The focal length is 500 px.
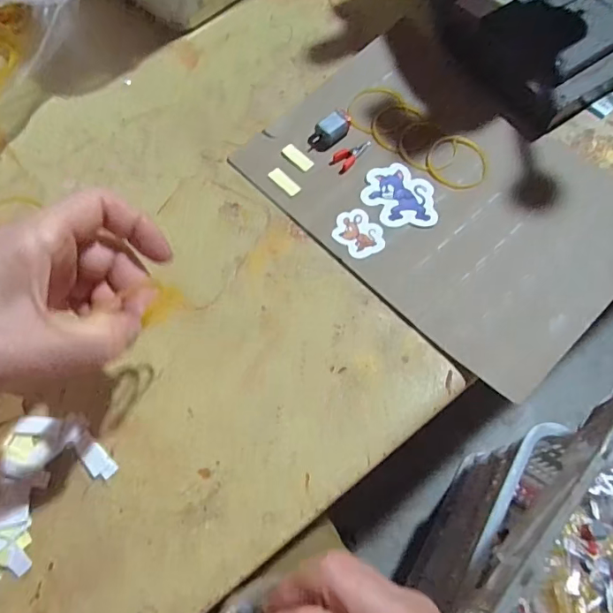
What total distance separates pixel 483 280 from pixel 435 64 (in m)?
0.19

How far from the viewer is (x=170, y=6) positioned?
44.3 centimetres

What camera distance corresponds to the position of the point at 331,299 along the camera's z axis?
35.7 cm

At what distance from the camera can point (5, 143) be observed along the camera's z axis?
1.344 feet

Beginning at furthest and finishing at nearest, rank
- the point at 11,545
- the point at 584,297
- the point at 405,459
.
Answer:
the point at 405,459, the point at 584,297, the point at 11,545

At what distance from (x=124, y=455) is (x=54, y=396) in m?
0.06

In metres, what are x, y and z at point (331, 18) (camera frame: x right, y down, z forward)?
(0.024, -0.270, 0.466)

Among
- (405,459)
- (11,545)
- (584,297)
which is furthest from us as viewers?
(405,459)

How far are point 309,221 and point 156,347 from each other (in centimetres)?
14.6

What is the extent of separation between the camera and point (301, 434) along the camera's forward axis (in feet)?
1.05

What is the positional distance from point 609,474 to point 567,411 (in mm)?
347

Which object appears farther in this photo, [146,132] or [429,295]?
[146,132]

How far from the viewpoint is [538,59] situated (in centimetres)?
39.9

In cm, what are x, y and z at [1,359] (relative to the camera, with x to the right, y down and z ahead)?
(-12.5, 2.1, 20.3)

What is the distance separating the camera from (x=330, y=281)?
36.2 centimetres

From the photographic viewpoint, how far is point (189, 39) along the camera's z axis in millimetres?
454

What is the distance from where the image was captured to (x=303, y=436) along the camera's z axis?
31.9 cm

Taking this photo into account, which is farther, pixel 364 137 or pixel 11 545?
pixel 364 137

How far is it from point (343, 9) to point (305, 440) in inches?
15.69

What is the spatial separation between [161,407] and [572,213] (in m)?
0.33

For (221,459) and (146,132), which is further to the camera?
(146,132)

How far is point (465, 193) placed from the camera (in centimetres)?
38.6

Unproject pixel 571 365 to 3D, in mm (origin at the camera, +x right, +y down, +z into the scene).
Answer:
(564, 125, 1057)
